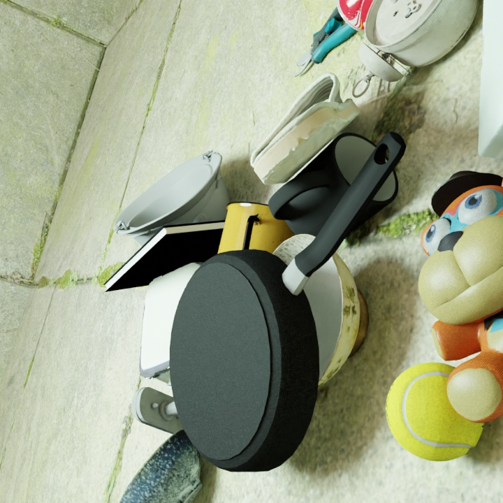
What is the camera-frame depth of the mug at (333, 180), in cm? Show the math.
Edge pixels: (287, 225), (375, 146)
True size across the line of sight ≈ 11.2 cm
Size in pixels = sqrt((375 - 287)^2 + (225 - 146)^2) = 118 px
Focal length ≈ 640 px
Distance from the camera = focal length * true size / size in pixels = 640 * 11.2 / 118 = 60.7 cm
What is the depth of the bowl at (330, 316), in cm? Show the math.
Edge pixels: (291, 236), (338, 371)
True size across the line of sight ≈ 13.1 cm
Size in pixels = sqrt((338 - 291)^2 + (371 - 236)^2) = 143 px
Distance from the camera = focal length * true size / size in pixels = 640 * 13.1 / 143 = 58.6 cm
